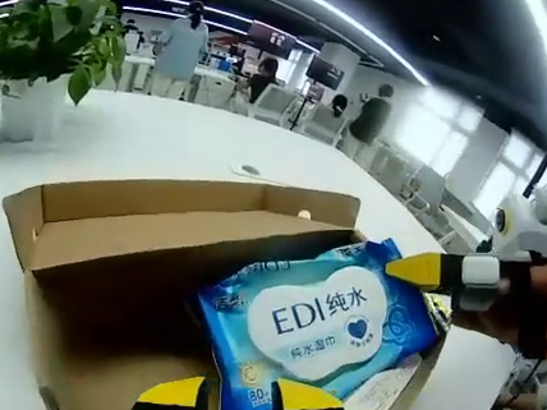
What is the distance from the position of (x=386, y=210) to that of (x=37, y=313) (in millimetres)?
848

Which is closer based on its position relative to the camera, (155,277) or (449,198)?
(155,277)

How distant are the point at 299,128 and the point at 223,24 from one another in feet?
12.205

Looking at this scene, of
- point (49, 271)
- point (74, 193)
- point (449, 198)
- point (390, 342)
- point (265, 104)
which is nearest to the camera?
point (49, 271)

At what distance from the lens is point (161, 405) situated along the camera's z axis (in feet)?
0.204

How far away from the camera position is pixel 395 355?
0.534ft

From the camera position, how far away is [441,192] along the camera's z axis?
9.116ft

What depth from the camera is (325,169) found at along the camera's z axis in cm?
84.2

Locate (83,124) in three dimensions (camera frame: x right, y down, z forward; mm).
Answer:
(-404, -201, 470)

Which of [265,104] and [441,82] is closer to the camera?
[265,104]

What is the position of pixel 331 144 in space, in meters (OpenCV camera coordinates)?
(0.751, -0.786, 3.371)

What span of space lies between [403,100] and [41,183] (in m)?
5.552

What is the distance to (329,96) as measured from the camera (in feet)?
11.710

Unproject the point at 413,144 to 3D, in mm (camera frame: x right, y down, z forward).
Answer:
(2549, -1187, 4383)

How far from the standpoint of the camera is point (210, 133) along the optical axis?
2.236 ft

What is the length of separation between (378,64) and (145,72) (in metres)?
4.571

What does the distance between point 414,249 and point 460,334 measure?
265mm

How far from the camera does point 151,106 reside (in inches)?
29.20

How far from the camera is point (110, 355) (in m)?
0.143

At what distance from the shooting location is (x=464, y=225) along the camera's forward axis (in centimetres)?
183.2

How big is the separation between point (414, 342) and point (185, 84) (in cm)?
289.3

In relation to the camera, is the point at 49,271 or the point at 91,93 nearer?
the point at 49,271

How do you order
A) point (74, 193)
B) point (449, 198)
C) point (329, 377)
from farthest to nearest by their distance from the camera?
point (449, 198) → point (74, 193) → point (329, 377)
